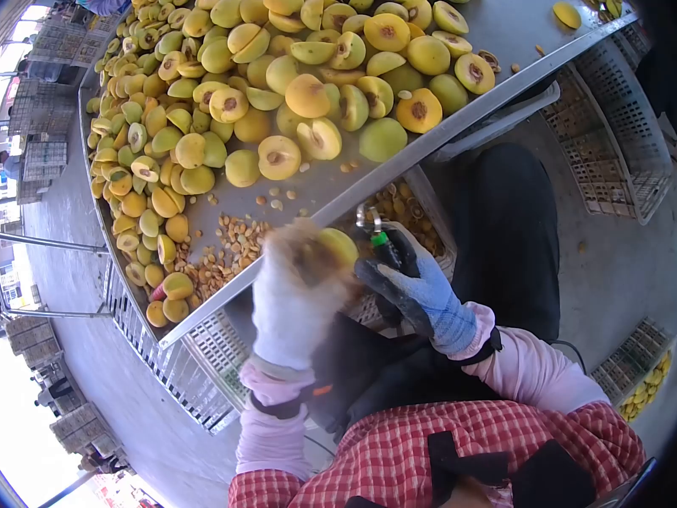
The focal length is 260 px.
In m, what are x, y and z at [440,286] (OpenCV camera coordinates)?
(0.097, 0.030, 0.235)

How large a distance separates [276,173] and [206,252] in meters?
0.20

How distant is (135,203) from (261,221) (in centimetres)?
28.9

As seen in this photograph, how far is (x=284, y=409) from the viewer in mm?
260

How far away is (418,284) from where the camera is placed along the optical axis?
22.6cm

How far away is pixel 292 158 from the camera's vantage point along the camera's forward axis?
33.1 centimetres

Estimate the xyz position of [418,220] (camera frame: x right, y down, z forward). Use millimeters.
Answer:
(223, -91, 702)

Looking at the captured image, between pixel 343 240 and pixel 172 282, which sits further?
pixel 172 282

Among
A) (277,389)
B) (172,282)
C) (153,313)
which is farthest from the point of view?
(153,313)

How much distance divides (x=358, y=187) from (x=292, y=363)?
0.668ft

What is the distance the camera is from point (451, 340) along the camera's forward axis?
0.23m

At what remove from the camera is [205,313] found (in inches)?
15.37

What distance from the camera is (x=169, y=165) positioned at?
0.36 metres

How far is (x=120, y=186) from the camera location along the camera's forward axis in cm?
35.7

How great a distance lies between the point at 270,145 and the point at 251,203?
104 millimetres

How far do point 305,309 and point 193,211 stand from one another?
12.79 inches

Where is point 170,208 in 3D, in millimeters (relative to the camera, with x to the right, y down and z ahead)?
(-303, -82, 399)

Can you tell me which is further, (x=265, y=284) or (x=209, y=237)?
(x=209, y=237)

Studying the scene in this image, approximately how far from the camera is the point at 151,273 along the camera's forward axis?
464 mm

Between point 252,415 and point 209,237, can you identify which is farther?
point 209,237

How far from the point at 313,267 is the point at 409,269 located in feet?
0.33

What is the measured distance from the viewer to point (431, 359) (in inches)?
13.18

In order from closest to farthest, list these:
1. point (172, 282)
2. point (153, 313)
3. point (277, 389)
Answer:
point (277, 389) → point (172, 282) → point (153, 313)
